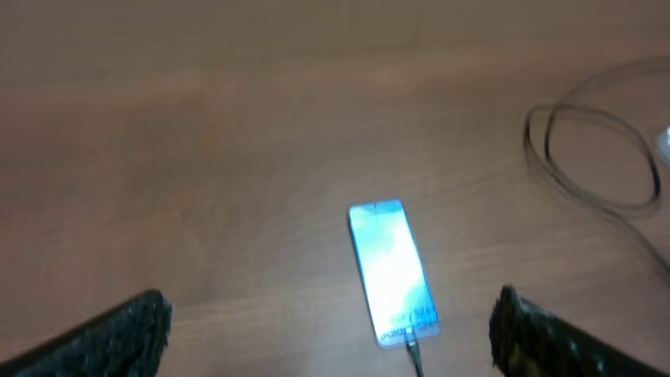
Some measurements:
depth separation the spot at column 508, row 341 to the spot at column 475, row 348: 30 centimetres.
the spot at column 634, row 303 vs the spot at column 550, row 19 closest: The spot at column 634, row 303.
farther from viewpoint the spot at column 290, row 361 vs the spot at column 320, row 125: The spot at column 320, row 125.
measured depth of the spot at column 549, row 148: 52 centimetres.
